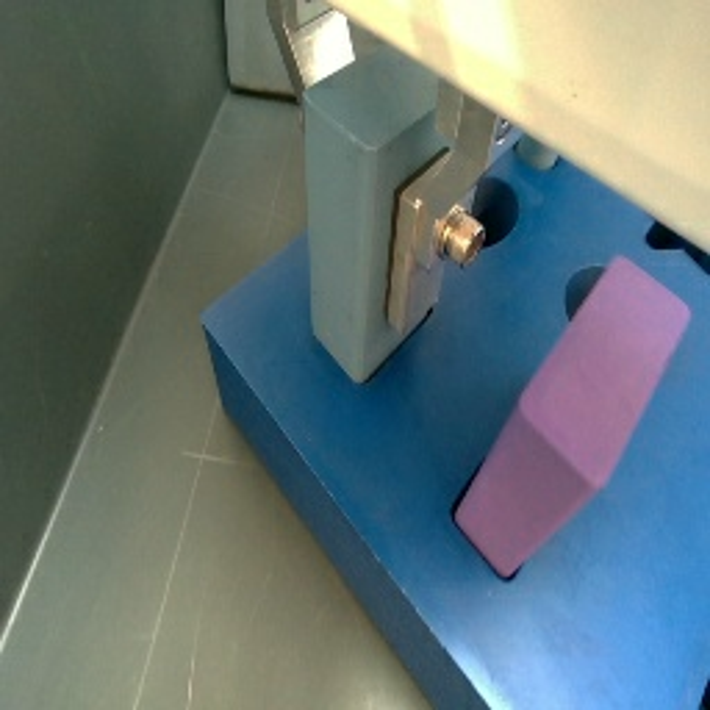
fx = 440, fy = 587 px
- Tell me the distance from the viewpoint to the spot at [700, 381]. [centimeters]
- From the lens, the spot at [700, 381] is about 16.2 cm away.
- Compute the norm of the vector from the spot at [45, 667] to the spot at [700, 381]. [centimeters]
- The straight-line distance between the spot at [45, 667] and the spot at [700, 381] is 25.1 cm.
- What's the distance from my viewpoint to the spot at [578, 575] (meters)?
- The spot at [578, 575] lies at roughly 0.130 m from the camera.
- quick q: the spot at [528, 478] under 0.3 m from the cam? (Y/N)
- Y
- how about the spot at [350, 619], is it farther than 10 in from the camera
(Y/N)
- N
